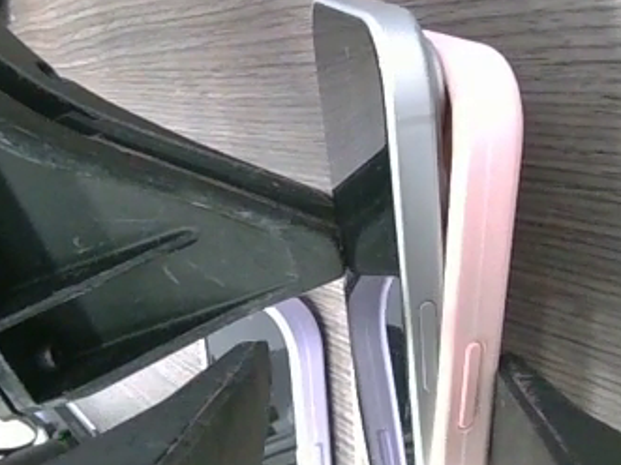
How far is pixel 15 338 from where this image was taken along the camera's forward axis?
169 millimetres

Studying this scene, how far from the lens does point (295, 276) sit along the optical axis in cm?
17.7

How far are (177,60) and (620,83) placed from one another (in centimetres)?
18.7

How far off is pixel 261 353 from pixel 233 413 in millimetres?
29

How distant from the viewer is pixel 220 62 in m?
0.253

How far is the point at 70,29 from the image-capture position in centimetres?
37.2

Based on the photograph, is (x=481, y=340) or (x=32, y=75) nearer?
(x=481, y=340)

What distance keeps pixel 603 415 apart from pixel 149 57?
226mm

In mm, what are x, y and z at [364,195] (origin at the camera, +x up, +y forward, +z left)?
(7, 150, -11)

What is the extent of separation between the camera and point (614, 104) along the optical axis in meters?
0.130

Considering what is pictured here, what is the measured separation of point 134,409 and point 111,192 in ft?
1.051

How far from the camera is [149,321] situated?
0.586ft

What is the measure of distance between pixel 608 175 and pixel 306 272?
74 millimetres

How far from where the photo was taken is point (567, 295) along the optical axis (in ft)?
0.490

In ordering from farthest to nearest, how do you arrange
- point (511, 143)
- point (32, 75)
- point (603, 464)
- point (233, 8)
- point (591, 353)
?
point (233, 8)
point (32, 75)
point (591, 353)
point (511, 143)
point (603, 464)

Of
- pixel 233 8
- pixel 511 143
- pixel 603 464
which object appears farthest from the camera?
pixel 233 8

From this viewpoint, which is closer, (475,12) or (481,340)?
(481,340)

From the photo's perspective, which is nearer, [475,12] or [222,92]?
[475,12]

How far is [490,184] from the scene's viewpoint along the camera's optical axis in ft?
0.362

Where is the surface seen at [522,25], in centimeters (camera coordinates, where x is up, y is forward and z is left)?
(4.1, 14.4, -4.2)

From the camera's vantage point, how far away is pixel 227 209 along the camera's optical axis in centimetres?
16.8

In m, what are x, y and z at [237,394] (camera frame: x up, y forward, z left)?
(-0.026, 0.117, 0.011)

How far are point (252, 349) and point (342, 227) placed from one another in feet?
0.152
